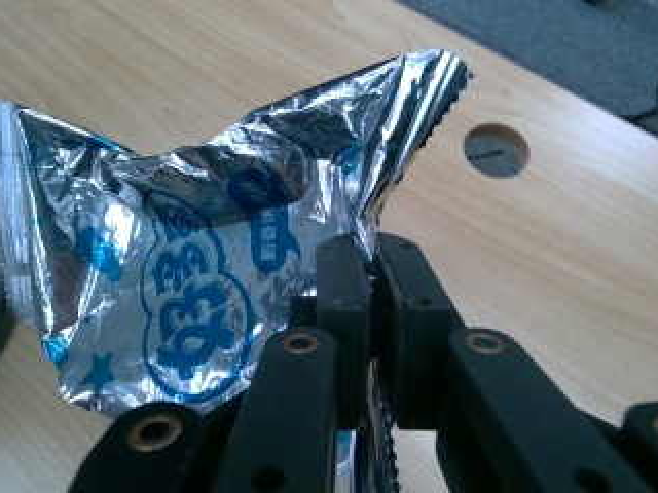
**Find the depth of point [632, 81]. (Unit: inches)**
~46.0 in

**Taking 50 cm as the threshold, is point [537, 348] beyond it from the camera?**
No

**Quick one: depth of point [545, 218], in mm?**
~319 mm

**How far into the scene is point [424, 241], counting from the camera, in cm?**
~31.2 cm

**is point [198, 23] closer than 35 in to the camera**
Yes

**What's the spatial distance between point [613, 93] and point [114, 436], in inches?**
~55.2 in

